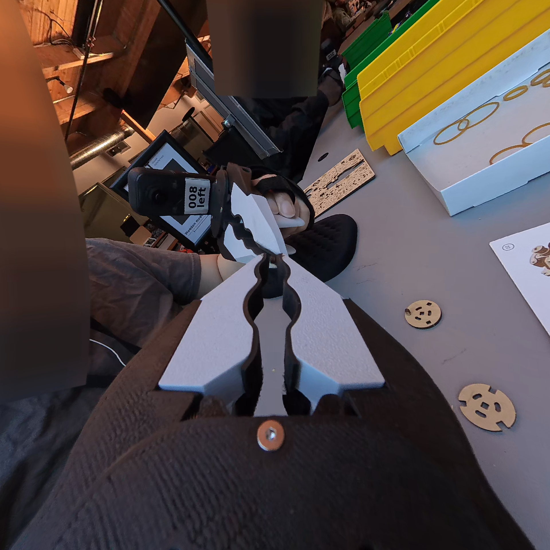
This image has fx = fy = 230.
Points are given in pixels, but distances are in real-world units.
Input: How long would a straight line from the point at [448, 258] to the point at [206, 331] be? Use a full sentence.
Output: The distance from the point at [448, 258] to the point at [206, 331] is 22.1 centimeters.
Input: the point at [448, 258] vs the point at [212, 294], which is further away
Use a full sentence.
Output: Seen from the camera, of the point at [448, 258] and the point at [212, 294] the further one is the point at [448, 258].
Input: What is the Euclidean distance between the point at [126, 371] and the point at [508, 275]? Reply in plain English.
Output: Straight-line distance, the point at [126, 371] to the point at [508, 275]: 23.7 centimeters.
